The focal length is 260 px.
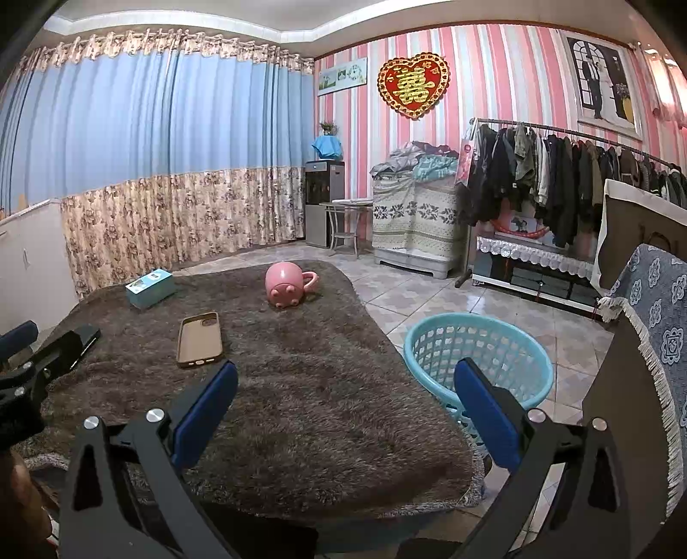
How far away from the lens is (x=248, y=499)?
157mm

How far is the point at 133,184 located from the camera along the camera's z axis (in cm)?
169.0

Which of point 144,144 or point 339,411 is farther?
point 144,144

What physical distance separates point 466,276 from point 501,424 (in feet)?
7.393

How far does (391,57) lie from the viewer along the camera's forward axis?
6.893 ft

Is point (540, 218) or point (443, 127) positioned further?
point (443, 127)

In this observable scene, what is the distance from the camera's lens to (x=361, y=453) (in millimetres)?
214

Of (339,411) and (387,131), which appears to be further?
(387,131)

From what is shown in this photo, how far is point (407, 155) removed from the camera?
6.774ft

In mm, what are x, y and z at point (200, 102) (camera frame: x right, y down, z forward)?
(-1452, -1802, 1907)

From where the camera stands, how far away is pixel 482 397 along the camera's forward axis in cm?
8.0

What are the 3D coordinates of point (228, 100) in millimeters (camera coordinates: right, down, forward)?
(-1231, -1921, 2107)

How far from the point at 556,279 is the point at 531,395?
1.795m

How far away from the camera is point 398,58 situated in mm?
2061

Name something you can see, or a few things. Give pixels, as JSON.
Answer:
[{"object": "light blue plastic basket", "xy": [479, 359]}]

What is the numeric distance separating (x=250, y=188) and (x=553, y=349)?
120.04 inches

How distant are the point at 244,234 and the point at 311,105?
1.903 meters

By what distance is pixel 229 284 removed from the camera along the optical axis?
0.578m
